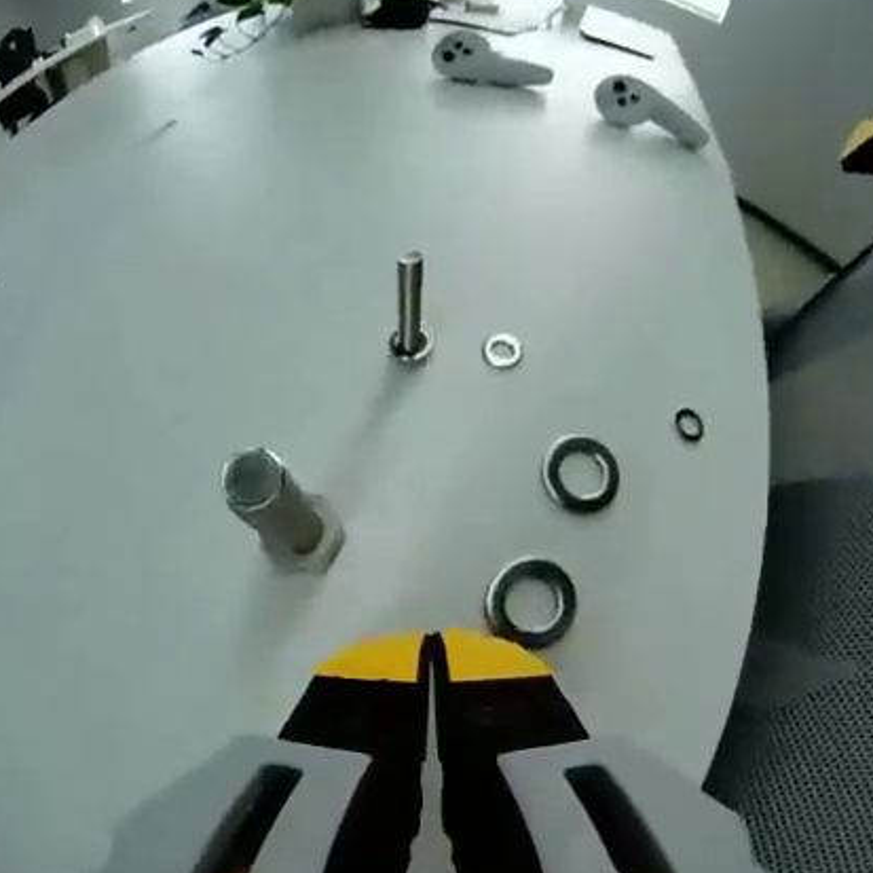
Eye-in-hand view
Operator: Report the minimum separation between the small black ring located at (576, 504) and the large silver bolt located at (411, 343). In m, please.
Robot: 0.071m
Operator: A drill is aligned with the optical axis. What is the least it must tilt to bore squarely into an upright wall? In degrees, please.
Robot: 64°
